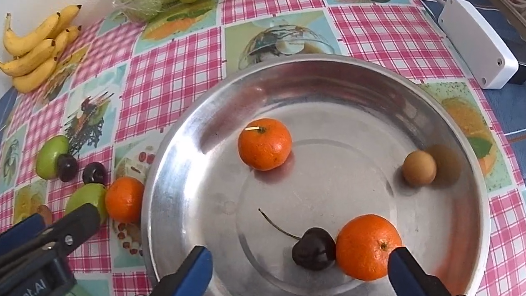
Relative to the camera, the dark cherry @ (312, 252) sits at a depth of six inches.
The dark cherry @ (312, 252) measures one inch across.
